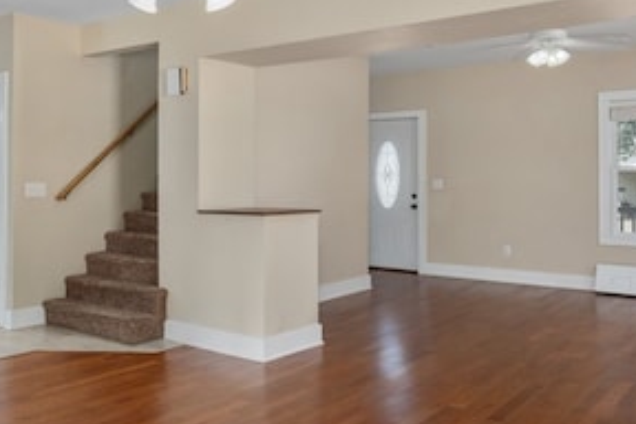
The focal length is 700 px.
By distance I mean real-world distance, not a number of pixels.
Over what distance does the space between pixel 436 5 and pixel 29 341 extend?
367 cm

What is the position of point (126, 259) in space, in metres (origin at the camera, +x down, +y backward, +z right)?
(0.40, -5.78, -1.62)

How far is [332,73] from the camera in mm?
7372

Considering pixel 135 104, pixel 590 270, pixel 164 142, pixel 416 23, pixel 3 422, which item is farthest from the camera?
pixel 590 270

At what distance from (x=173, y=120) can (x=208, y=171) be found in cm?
49

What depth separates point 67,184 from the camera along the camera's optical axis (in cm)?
585

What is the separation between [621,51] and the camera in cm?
792

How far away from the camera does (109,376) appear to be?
4.28m

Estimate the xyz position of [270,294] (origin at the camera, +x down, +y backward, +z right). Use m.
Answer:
(0.57, -4.96, -0.35)

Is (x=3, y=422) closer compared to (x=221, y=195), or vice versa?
(x=3, y=422)

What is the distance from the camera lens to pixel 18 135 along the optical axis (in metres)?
5.40

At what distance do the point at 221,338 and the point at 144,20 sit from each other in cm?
256

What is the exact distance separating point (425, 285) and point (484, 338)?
2494 mm

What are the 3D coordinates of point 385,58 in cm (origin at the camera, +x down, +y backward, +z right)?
(-175, -818, 71)

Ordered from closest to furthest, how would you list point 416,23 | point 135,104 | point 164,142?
point 416,23 → point 164,142 → point 135,104

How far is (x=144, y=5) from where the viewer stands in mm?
2900

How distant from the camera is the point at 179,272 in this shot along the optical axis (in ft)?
17.5

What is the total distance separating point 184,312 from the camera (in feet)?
17.4

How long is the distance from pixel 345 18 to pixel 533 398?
8.00 ft

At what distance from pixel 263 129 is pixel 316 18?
200 cm

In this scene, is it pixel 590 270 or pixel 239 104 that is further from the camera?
pixel 590 270

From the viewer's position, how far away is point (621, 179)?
26.6ft

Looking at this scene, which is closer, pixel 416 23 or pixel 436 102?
pixel 416 23
